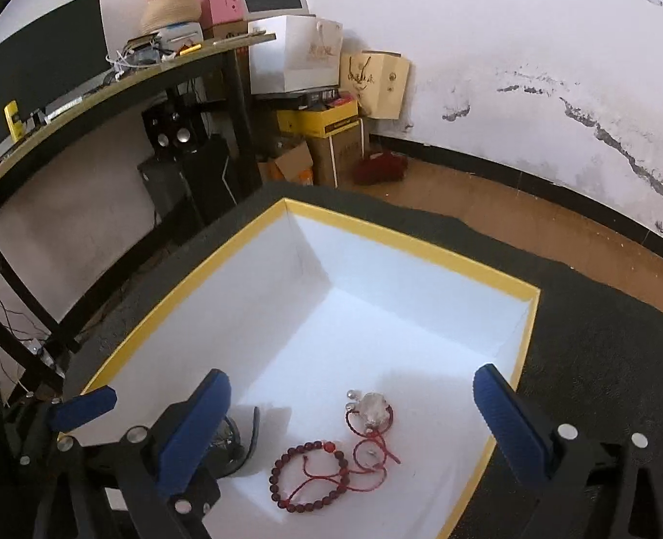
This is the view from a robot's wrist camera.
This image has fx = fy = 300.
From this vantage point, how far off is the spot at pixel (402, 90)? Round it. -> approximately 123 centimetres
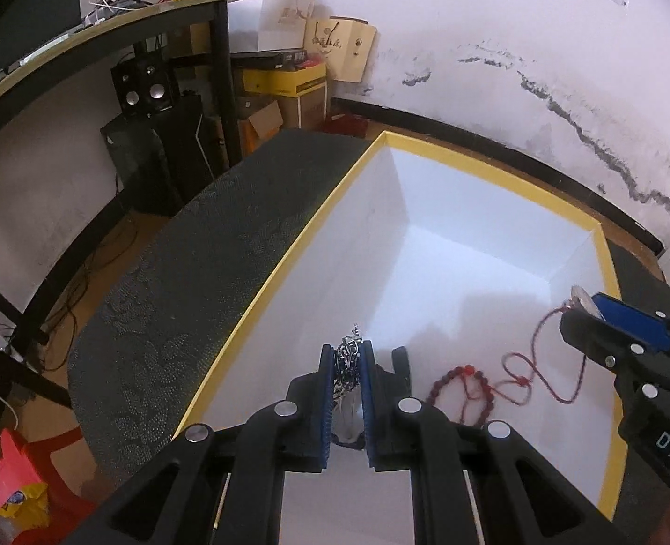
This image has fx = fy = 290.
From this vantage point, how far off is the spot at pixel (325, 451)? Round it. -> approximately 6 centimetres
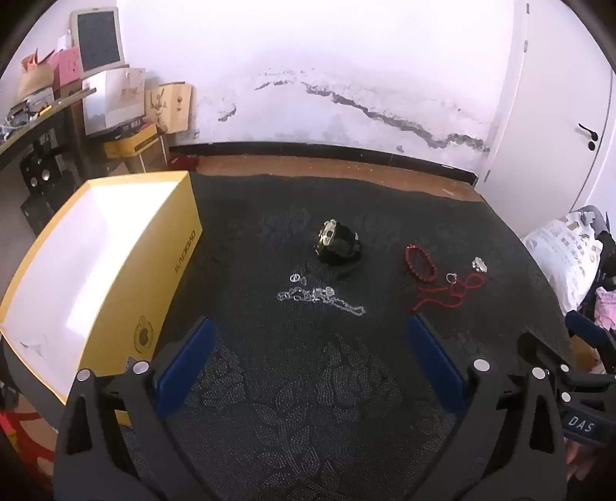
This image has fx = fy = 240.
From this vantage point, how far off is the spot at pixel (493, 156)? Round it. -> approximately 131 centimetres
